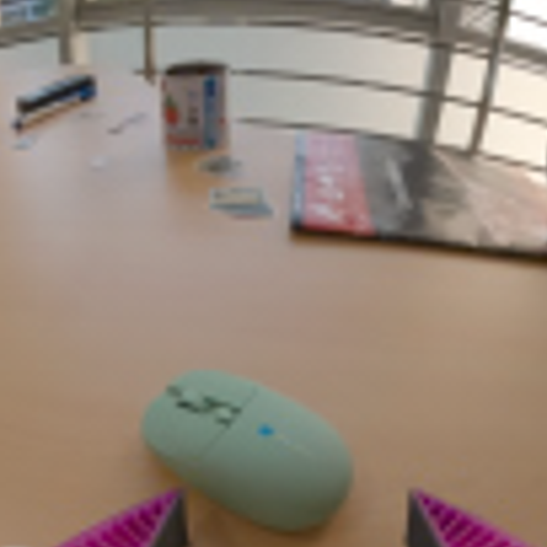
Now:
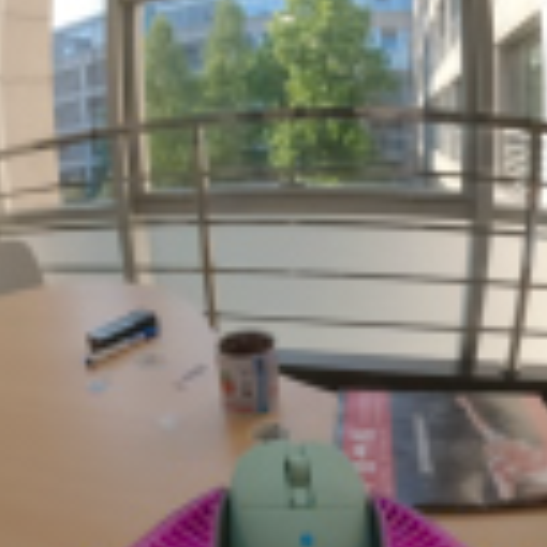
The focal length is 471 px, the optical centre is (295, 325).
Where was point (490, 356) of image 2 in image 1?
hidden
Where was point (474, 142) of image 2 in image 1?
out of view
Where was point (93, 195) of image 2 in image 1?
[34, 13]
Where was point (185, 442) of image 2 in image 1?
[118, 177]
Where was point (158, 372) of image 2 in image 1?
[92, 125]
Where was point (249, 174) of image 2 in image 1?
out of view
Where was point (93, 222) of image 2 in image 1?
[33, 34]
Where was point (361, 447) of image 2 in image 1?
[328, 177]
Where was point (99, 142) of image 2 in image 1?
out of view
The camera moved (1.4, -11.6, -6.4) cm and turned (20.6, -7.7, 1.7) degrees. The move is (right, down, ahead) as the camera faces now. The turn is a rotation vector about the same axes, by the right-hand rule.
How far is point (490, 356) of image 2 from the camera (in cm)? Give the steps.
Match in image 1: hidden, so can't triangulate
Depth by eye: about 189.9 cm
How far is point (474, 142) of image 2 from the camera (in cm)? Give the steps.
Match in image 1: out of view, so can't triangulate
Depth by eye: about 160.4 cm
